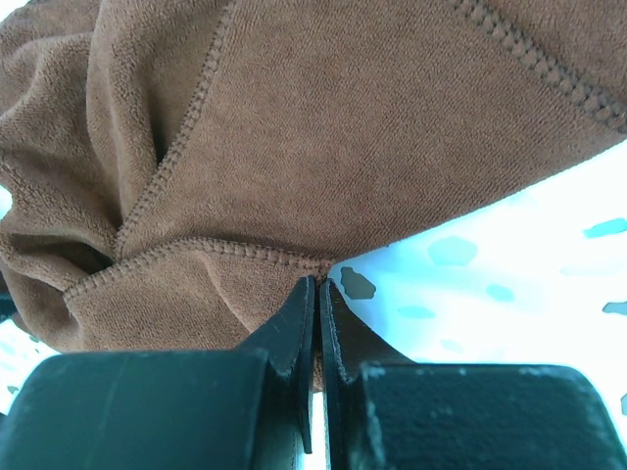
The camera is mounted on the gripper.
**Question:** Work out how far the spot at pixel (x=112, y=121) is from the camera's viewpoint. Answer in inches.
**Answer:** 6.6 inches from the camera.

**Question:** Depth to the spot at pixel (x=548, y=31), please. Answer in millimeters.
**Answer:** The depth is 121 millimeters.

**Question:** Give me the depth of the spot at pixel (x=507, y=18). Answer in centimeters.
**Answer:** It's 12.4 centimeters away.

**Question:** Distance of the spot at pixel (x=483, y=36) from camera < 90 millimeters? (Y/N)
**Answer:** N.

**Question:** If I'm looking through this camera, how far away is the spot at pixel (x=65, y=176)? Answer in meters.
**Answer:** The depth is 0.185 meters.

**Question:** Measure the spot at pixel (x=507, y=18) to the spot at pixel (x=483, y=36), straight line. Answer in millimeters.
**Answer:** That's roughly 9 millimeters.

